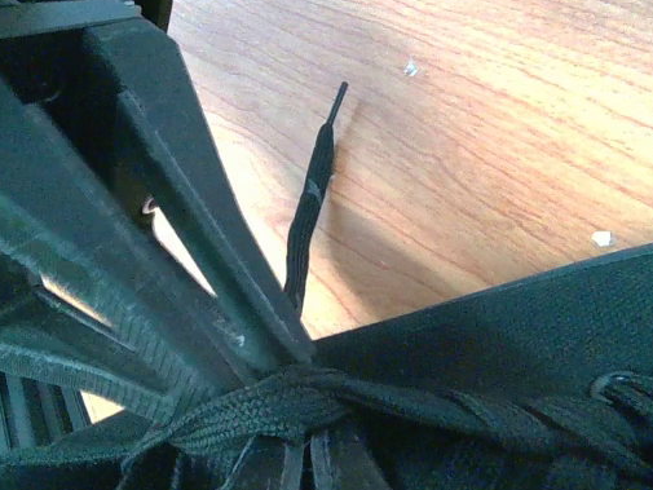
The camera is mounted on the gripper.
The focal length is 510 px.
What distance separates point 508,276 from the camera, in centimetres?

Looks like 14.8 cm.

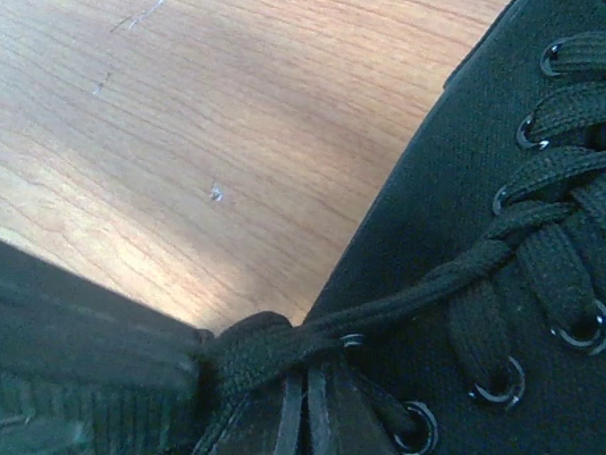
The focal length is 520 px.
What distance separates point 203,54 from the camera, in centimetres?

Looks like 20.7 cm.

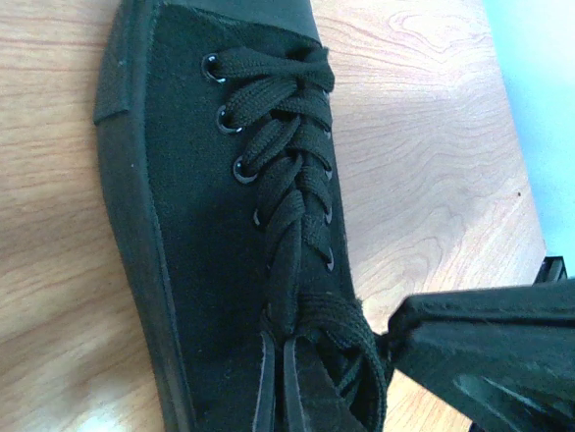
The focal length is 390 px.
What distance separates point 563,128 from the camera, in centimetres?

Looks like 57.2 cm.

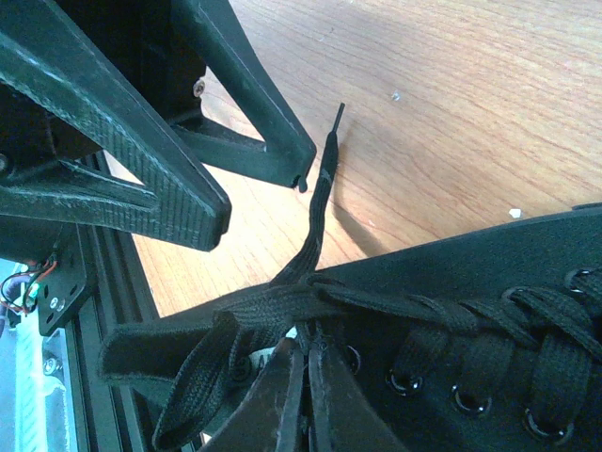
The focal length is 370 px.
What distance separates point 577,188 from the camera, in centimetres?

Looks like 14.1 cm.

